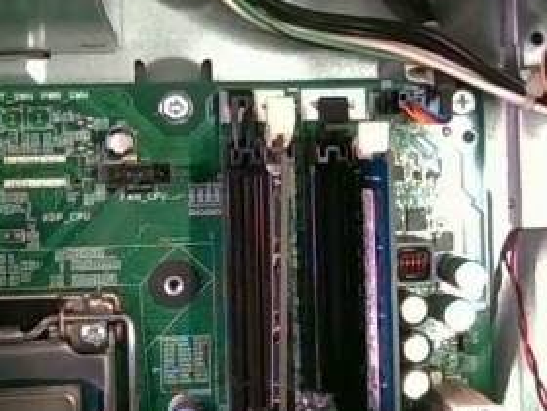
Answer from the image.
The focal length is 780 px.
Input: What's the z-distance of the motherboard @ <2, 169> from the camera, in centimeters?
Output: That's 18.4cm.
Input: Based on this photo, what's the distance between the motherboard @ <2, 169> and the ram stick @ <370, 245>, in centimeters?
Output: 8.9cm or so.
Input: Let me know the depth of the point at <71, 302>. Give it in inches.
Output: 7.4in, roughly.
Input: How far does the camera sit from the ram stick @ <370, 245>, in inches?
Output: I'd estimate 7.1in.
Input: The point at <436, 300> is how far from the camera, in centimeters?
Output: That's 19.7cm.
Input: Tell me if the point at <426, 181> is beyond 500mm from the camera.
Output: No
